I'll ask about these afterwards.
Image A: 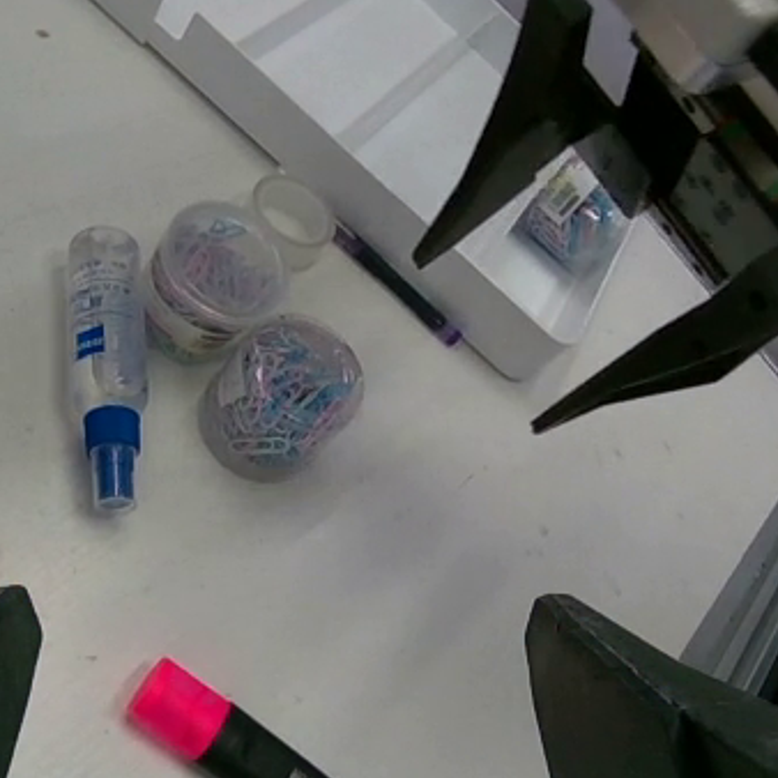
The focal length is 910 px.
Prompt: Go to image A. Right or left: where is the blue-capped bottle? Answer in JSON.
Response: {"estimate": "left"}

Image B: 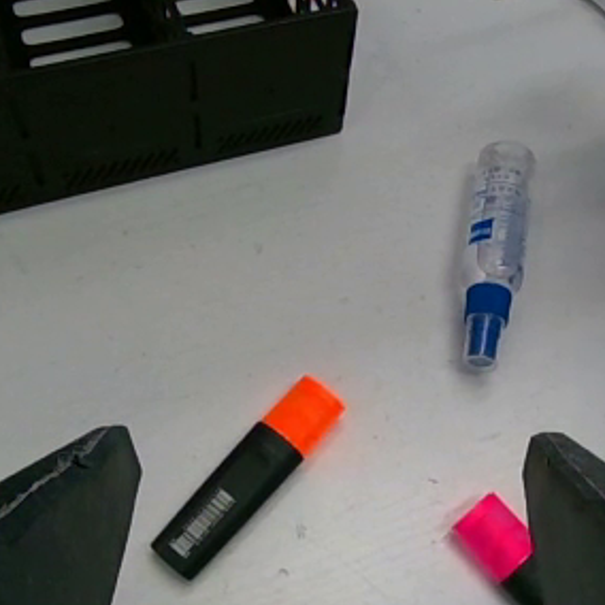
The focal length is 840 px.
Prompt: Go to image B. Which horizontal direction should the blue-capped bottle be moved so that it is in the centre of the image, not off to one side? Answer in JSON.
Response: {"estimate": "left"}

